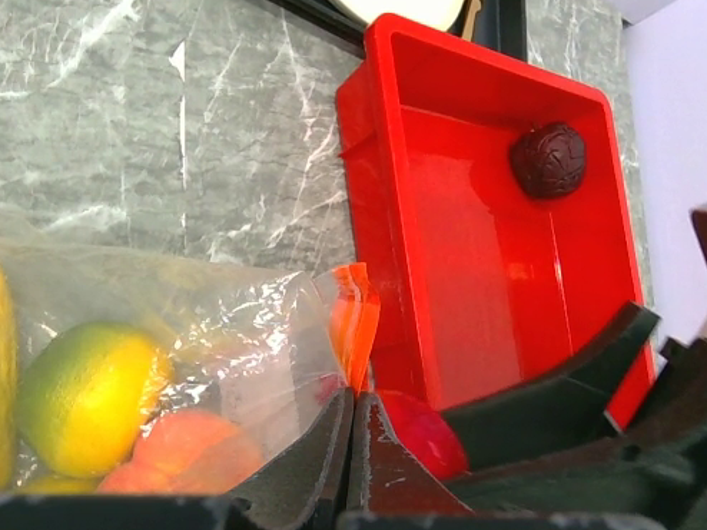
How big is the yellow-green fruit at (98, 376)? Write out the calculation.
Real size ≈ 7.0 cm
Endpoints: (47, 465), (127, 326)
Size in the image = sqrt((127 - 47)^2 + (465 - 326)^2) = 160 px
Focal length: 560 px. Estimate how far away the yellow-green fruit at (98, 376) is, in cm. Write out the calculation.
Distance from the camera = focal length * real size / size in the image = 560 * 7.0 / 160 = 24.5 cm
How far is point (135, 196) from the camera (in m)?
0.33
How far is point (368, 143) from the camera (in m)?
0.39
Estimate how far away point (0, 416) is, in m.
0.24
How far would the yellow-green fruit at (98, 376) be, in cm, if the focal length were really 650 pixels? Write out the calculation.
Distance from the camera = focal length * real size / size in the image = 650 * 7.0 / 160 = 28.4 cm
